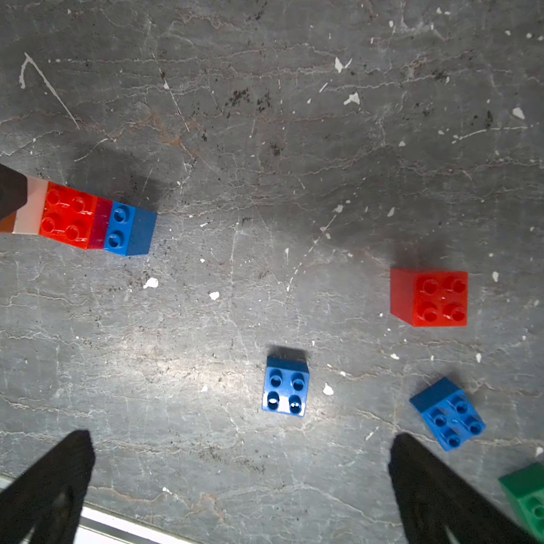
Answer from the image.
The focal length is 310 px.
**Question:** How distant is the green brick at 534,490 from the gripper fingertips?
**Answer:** 25.1 centimetres

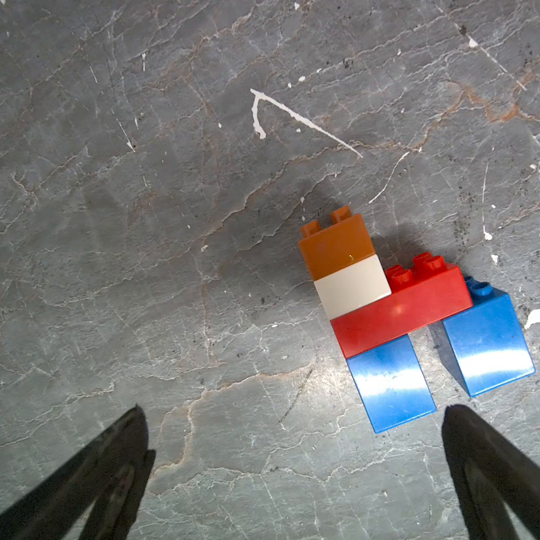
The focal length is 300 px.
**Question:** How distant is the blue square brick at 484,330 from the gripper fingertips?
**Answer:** 9.6 centimetres

